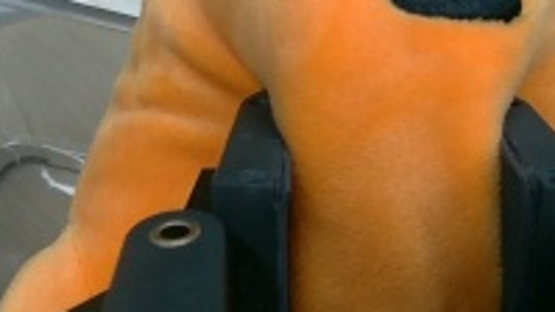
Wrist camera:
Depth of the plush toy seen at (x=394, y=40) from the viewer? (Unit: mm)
Approx. 76 millimeters
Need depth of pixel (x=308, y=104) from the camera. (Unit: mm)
Approx. 79 millimeters
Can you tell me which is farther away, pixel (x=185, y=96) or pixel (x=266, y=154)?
Pixel (x=185, y=96)
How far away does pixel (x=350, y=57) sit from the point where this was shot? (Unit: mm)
Approx. 76 millimeters
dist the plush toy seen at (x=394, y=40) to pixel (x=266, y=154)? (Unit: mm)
Approx. 22 millimeters
